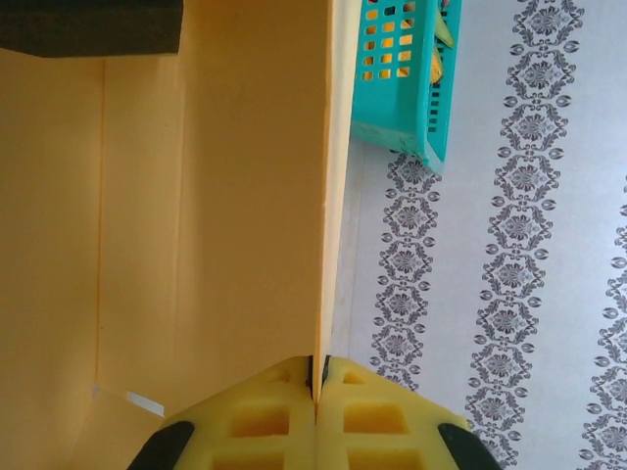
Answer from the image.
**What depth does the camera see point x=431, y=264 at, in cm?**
50.7cm

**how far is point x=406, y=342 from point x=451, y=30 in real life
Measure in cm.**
40.2cm

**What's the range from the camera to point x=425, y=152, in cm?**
28.1cm

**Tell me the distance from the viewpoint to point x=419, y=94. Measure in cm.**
24.8cm

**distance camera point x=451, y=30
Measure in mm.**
462mm

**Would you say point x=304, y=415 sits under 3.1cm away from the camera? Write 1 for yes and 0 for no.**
0

